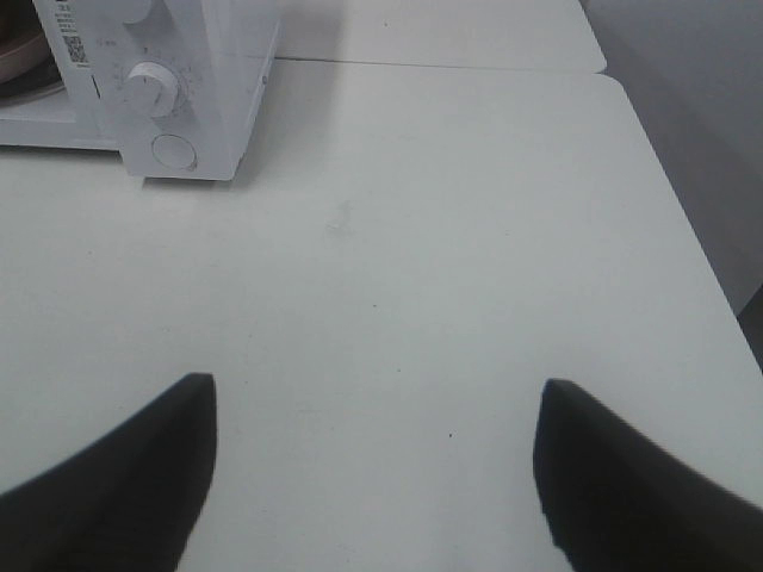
1. Is the round button at pixel (173, 151)'s width under 2 centimeters? True or false?
false
